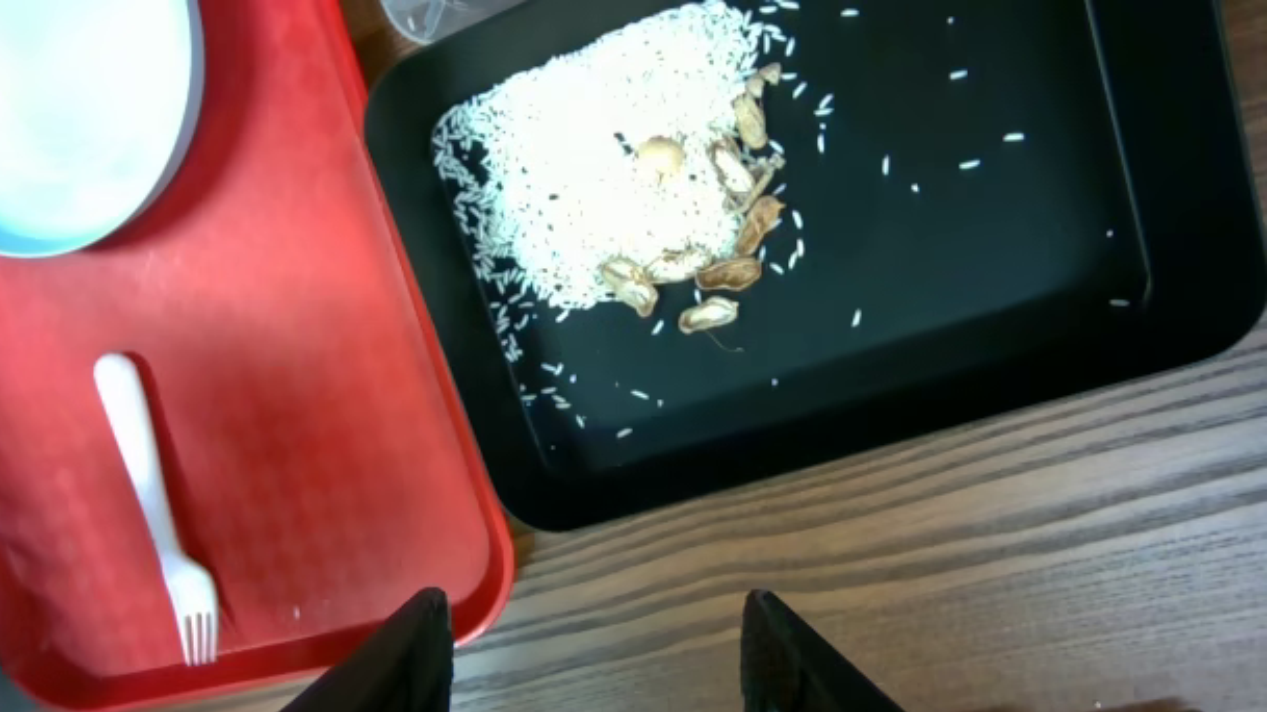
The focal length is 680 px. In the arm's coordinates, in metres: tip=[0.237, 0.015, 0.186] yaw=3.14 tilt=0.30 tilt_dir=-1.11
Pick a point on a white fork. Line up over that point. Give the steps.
White fork: pixel (192, 592)
Going straight down, the gripper lands at: (659, 381)
Gap right in the image ≈ -0.234 m
Gap up in the image ≈ -0.115 m
Image right, in the arm's axes = (cos(yaw), sin(yaw)) = (cos(3.14), sin(3.14)) = (-1.000, 0.002)
Image up, in the arm's axes = (-sin(yaw), cos(yaw)) = (-0.002, -1.000)
Move = gap right × image right + gap up × image up = -0.234 × (-1.000, 0.002) + (-0.115) × (-0.002, -1.000) = (0.234, 0.115) m
Goal = tip + move = (0.237, 0.015) + (0.234, 0.115) = (0.471, 0.130) m
Length of the move = √(0.234² + 0.115²) = 0.261 m
Lined up to begin with (within 0.02 m)? 0.261 ≥ 0.02, so no
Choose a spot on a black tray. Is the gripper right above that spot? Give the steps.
Black tray: pixel (987, 263)
Going straight down, the gripper lands at: (659, 381)
Gap right in the image ≈ 0.124 m
Gap up in the image ≈ 0.049 m
Image right, in the arm's axes = (cos(yaw), sin(yaw)) = (cos(3.14), sin(3.14)) = (-1.000, 0.002)
Image up, in the arm's axes = (-sin(yaw), cos(yaw)) = (-0.002, -1.000)
Move = gap right × image right + gap up × image up = 0.124 × (-1.000, 0.002) + 0.049 × (-0.002, -1.000) = (-0.124, -0.049) m
Goal = tip + move = (0.237, 0.015) + (-0.124, -0.049) = (0.113, -0.034) m
Length of the move = √((-0.124)² + (-0.049)²) = 0.133 m
Lined up (within 0.02 m)? 0.133 ≥ 0.02, so no
